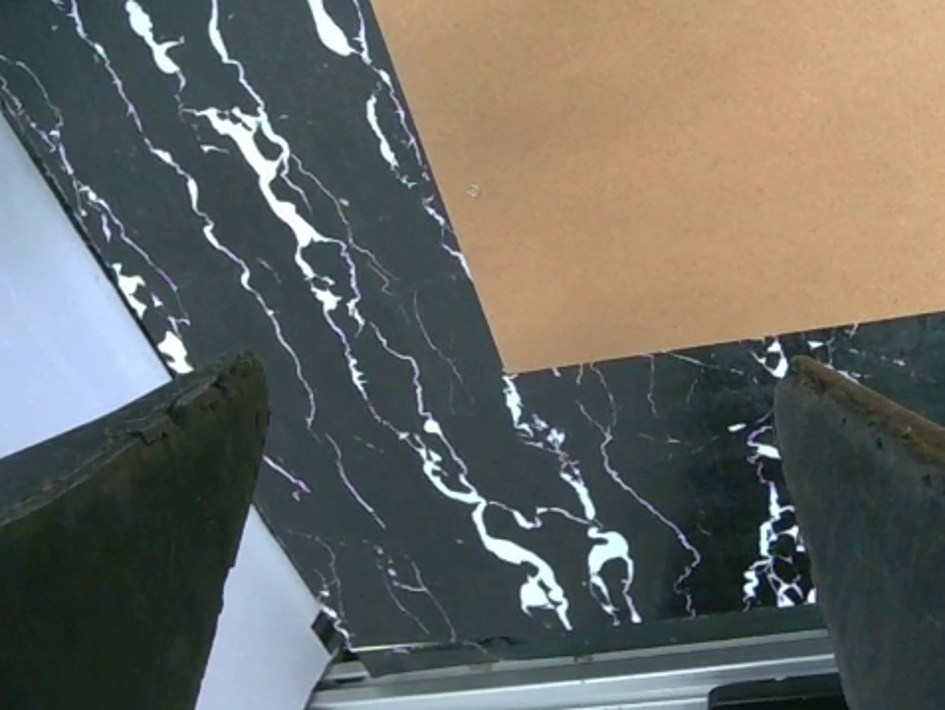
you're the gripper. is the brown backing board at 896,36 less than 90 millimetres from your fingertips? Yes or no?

No

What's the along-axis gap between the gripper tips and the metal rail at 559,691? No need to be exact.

23 millimetres

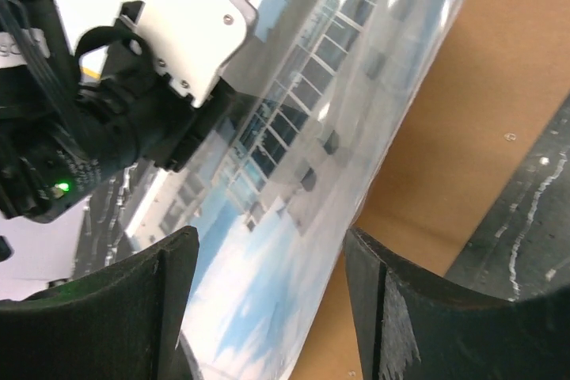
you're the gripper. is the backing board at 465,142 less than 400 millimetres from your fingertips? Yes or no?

Yes

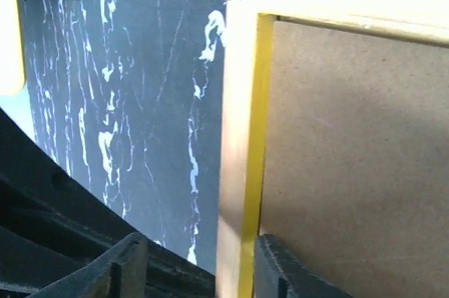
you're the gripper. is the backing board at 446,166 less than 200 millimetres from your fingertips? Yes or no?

Yes

